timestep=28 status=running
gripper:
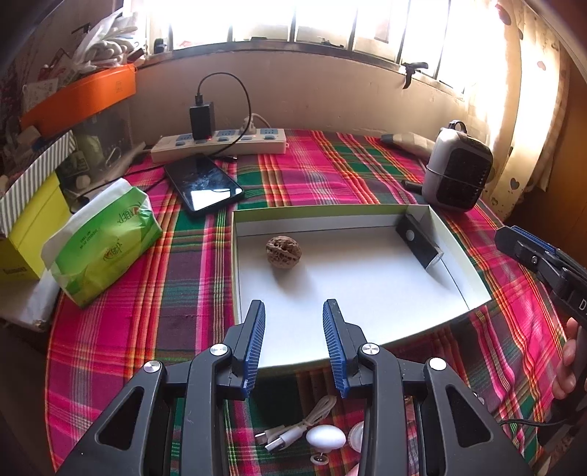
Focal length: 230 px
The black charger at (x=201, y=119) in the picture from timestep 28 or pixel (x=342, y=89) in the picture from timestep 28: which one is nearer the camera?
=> The black charger at (x=201, y=119) in the picture from timestep 28.
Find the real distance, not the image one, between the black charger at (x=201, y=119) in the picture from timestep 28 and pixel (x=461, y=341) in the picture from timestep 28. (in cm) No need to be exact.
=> 49cm.
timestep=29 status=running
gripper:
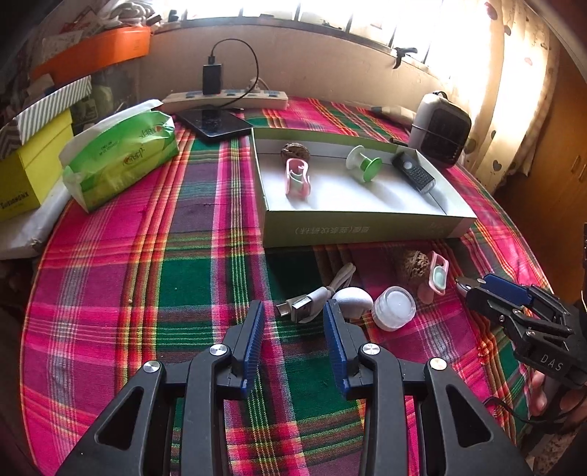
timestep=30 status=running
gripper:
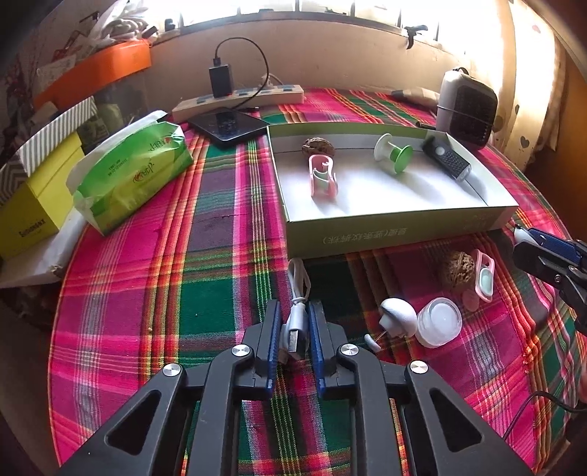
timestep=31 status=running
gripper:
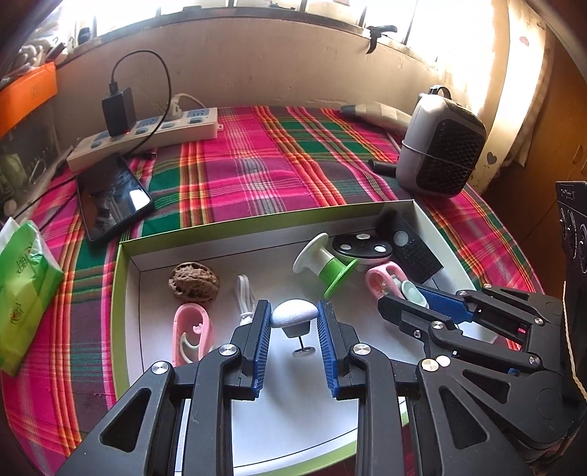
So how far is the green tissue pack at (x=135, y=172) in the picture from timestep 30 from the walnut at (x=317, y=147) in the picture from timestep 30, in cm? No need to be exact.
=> 18cm.
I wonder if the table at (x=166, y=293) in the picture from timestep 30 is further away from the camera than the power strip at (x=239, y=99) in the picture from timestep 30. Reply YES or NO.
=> NO.
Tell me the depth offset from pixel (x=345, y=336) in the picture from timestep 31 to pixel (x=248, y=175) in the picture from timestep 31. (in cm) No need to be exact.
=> 14cm.
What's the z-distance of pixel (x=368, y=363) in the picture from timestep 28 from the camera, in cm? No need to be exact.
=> 7cm.
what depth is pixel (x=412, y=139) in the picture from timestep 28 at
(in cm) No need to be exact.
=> 43cm.
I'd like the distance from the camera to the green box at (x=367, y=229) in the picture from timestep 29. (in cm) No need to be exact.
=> 17cm.
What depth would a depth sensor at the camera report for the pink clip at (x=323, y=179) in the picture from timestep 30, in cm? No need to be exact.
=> 18cm.
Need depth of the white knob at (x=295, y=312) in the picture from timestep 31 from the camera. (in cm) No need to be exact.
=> 11cm.
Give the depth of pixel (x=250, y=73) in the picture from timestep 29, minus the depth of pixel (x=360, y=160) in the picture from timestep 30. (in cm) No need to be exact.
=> 21cm.
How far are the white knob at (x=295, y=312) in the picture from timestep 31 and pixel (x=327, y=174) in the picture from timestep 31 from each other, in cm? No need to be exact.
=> 19cm.
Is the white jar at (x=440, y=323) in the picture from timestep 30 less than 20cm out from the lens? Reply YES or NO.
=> YES.
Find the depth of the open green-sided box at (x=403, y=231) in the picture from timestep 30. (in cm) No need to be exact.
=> 14cm.
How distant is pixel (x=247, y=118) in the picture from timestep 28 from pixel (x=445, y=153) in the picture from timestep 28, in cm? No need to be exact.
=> 35cm.
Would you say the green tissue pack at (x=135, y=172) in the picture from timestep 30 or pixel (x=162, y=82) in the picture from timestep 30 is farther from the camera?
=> Pixel (x=162, y=82) in the picture from timestep 30.
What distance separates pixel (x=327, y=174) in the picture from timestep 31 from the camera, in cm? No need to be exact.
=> 25cm.
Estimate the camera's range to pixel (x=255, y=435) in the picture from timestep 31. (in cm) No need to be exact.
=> 9cm.
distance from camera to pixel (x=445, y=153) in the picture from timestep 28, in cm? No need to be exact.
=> 25cm.
